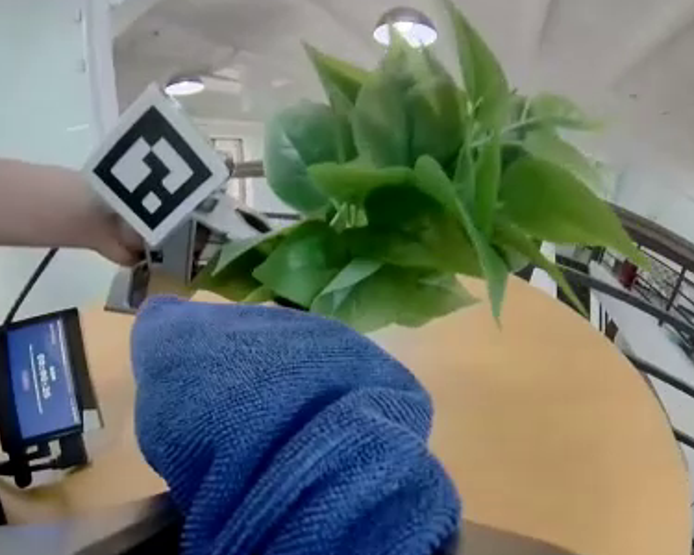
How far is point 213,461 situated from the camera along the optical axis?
0.172 feet

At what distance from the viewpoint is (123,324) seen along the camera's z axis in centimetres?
30.5

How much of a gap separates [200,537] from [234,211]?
19.9cm

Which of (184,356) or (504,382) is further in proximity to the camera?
(504,382)

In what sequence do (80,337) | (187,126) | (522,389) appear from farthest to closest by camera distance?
1. (522,389)
2. (80,337)
3. (187,126)

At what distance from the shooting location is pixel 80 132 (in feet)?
3.414

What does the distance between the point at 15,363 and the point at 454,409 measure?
1.315 ft

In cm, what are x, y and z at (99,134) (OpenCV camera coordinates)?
(-126.7, -89.4, 113.2)

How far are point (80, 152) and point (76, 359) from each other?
5.466 feet

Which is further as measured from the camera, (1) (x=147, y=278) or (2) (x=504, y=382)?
(2) (x=504, y=382)

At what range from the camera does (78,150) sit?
1.052m

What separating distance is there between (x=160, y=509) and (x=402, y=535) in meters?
0.066

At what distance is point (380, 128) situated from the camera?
0.479 ft

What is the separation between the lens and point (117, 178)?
120 millimetres

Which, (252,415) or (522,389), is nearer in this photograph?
(252,415)

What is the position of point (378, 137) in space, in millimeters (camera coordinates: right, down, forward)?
(18, -73, 148)

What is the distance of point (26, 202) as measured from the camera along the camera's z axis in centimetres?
10.8

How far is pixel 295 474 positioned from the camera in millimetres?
51

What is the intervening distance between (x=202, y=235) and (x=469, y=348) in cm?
34.1

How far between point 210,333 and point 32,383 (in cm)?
21.1

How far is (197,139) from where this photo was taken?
13.3 centimetres

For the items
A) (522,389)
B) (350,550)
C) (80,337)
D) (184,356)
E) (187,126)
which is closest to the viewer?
(350,550)

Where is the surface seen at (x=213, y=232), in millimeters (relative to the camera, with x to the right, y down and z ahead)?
(-80, -31, 162)
